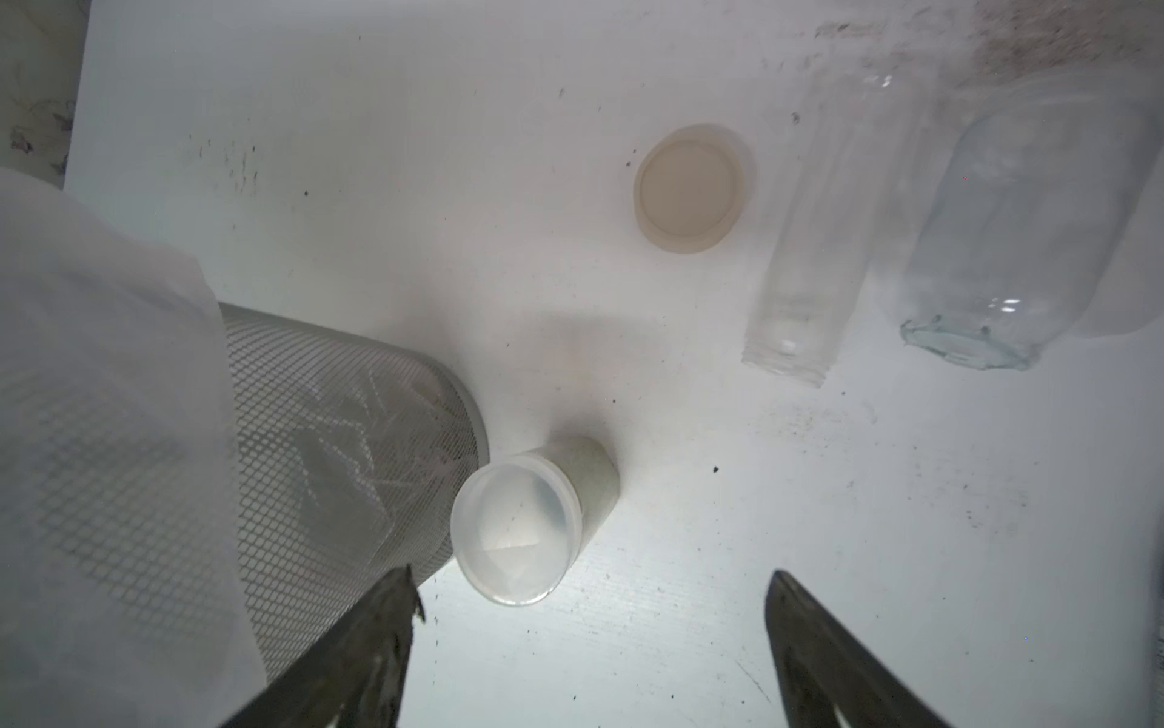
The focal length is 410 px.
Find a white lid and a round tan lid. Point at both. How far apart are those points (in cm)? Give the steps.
White lid: at (515, 524), depth ≈ 19.6 cm
Round tan lid: at (689, 183), depth ≈ 31.3 cm
Offset across the image ≈ 23.0 cm
Depth offset = 31.3 - 19.6 = 11.7 cm
Total distance = sqrt(offset across the image^2 + depth offset^2) = sqrt(23.0^2 + 11.7^2) = 25.8 cm
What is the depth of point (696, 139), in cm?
31.5
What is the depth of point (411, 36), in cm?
38.6
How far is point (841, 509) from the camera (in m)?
0.276
